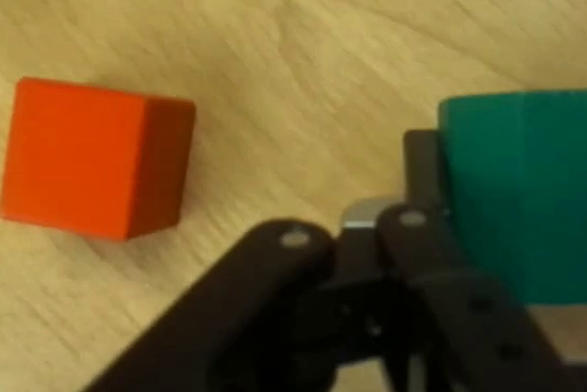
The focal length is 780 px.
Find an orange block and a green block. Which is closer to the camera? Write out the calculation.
Orange block: at (73, 156), depth ≈ 17.6 cm
Green block: at (541, 187), depth ≈ 13.9 cm
Compare the depths: 13.9 < 17.6
Answer: green block
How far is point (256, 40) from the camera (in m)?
0.201
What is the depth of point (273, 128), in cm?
19.9
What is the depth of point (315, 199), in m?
0.196
